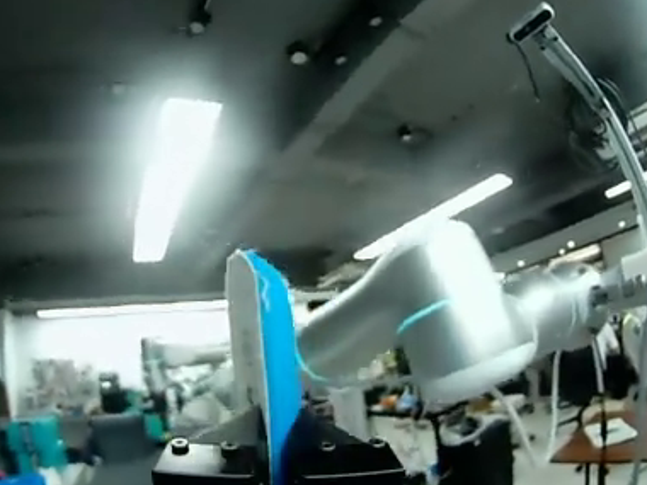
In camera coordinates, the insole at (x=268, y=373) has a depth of 0.1 m.
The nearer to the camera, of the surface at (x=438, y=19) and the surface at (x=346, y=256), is the surface at (x=438, y=19).
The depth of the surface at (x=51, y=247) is 3.7 m.
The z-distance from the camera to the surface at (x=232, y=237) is 4.4 m.
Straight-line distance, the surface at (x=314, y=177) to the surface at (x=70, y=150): 2.4 m.
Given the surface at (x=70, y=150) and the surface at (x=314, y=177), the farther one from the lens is the surface at (x=314, y=177).
